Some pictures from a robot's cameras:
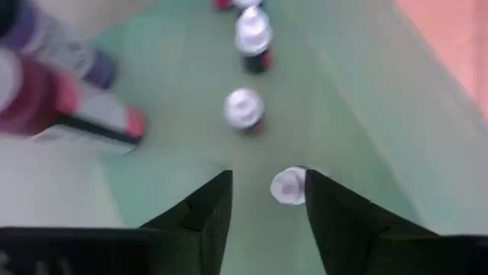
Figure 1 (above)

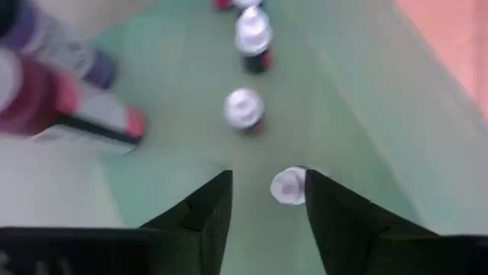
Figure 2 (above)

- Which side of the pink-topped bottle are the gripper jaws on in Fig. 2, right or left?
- Right.
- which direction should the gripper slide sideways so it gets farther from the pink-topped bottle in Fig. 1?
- Right.
